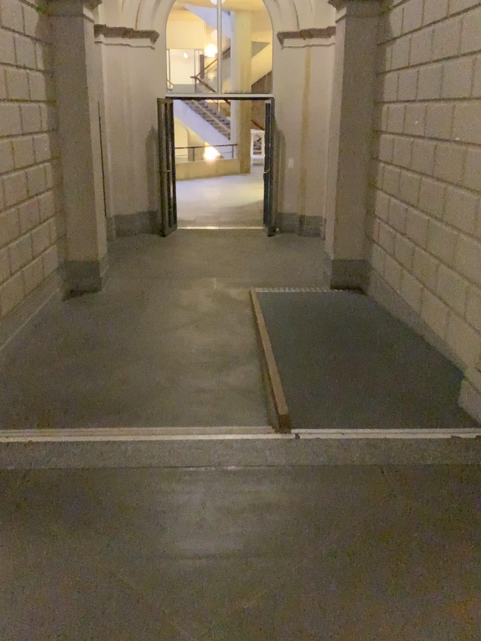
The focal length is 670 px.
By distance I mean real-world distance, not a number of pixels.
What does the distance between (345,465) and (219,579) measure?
3.18 ft

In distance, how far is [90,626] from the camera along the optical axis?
2.14m

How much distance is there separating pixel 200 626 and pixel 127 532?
583mm

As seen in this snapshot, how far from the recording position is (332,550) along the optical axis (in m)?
2.51

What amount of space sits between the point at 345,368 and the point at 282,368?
434mm

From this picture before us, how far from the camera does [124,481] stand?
296cm

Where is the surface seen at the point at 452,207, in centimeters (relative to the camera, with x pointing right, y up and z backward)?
(145, 77, -458)

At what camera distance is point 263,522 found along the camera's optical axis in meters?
2.68

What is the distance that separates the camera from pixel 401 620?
2.18 metres

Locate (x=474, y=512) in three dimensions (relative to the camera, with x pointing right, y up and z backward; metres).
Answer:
(0.95, -0.78, -2.74)

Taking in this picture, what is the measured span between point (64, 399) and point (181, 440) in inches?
64.3

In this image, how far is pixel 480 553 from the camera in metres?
2.49

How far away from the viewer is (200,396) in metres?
4.74

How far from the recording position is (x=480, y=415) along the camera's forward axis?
11.6 feet

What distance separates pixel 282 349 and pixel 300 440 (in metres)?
1.59

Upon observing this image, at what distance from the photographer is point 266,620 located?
2.17 metres

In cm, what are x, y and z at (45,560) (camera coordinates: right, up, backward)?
(-70, -87, -245)
